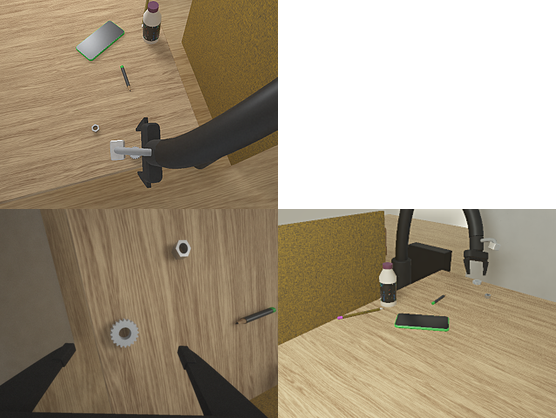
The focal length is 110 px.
the nut at (183,248) camera distance (m)	0.15
the pen at (256,316) depth value (m)	0.19
the gear at (126,339) distance to camera (m)	0.13
farther of point (76,321) and point (128,243)	point (76,321)
